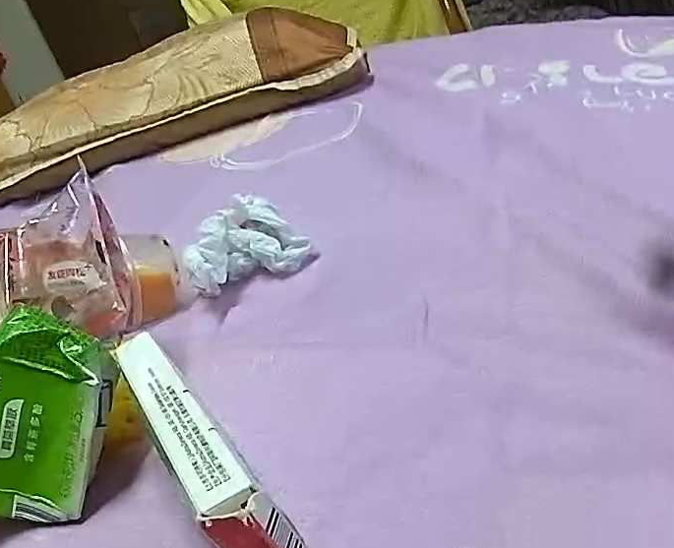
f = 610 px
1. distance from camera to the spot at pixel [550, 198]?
317 millimetres
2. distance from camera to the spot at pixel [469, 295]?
260 millimetres
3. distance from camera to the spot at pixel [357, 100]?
582 millimetres
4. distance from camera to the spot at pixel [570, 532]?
152 millimetres
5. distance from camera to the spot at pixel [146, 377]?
191 millimetres
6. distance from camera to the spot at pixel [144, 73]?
650 millimetres
